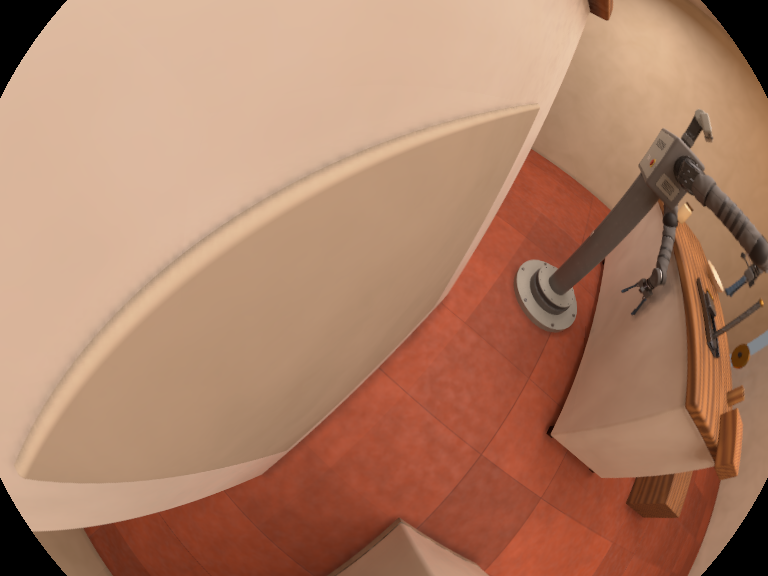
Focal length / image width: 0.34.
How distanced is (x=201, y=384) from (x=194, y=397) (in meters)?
0.019

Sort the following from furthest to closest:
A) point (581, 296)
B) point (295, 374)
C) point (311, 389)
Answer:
point (581, 296)
point (311, 389)
point (295, 374)

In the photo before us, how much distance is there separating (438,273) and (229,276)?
1.896ft

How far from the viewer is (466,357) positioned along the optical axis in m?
1.257

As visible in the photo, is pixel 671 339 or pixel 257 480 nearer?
pixel 671 339

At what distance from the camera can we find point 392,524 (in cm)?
79.1

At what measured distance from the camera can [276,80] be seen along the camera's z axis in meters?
0.081

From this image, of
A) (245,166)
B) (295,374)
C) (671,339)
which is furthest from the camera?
(671,339)

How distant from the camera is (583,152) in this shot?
229.9cm

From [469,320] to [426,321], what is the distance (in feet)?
0.825

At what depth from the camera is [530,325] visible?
1.394 metres

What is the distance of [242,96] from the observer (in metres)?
0.075

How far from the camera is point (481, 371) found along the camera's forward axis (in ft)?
4.014

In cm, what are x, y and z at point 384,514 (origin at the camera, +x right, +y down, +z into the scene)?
(0.2, 99.3, 82.6)

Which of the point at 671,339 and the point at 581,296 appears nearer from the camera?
the point at 671,339

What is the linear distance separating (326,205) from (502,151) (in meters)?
0.383

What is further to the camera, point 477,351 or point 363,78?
point 477,351

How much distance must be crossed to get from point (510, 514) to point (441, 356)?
957mm

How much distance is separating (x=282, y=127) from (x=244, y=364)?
0.192 metres

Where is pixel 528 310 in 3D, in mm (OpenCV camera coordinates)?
(876, 136, 1394)

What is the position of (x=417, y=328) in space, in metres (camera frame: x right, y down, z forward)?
(0.173, 0.209, 1.314)

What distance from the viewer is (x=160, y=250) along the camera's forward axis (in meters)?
0.090

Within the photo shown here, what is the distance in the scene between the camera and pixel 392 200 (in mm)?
220
